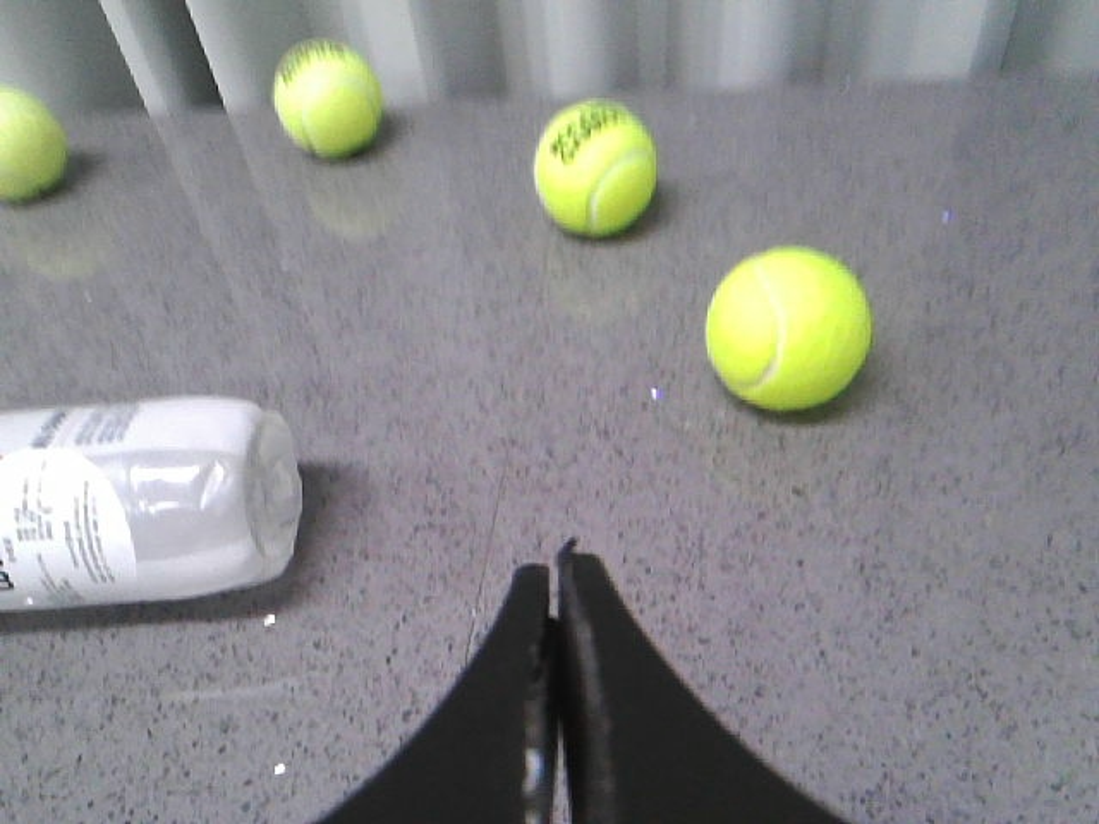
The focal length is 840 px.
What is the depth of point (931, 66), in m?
0.585
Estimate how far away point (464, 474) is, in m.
0.364
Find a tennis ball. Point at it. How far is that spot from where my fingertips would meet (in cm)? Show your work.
Where the fingertips would meet: pixel (565, 624), depth ~ 11.7 cm
Tennis ball: pixel (787, 318), depth ~ 33.4 cm
Forward = object depth - fingertip depth = 33.4 - 11.7 = 21.7 cm
Right of the fingertips ~ 9.3 cm
Down from the fingertips ~ -6.1 cm
Distance = sqrt(forward**2 + right**2 + down**2) = sqrt(21.7**2 + 9.3**2 + (-6.1)**2) = 24.4 cm
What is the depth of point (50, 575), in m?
0.289
